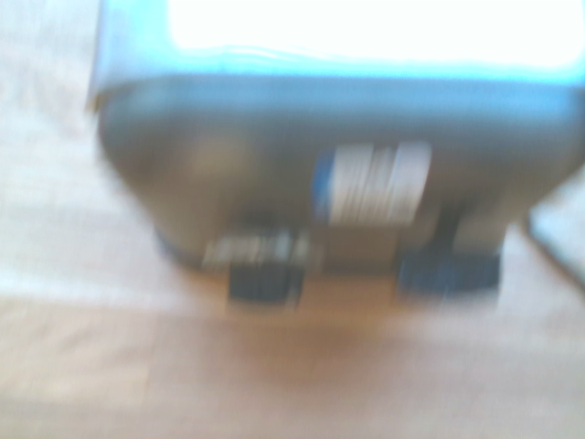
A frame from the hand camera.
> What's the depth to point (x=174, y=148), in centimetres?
~15.0 cm
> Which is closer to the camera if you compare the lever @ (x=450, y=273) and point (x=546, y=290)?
the lever @ (x=450, y=273)
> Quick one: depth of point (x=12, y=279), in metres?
~0.309 m
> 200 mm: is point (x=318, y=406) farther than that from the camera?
yes
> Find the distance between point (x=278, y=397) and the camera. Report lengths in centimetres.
~29.5 cm
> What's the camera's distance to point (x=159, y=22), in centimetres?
~14.7 cm
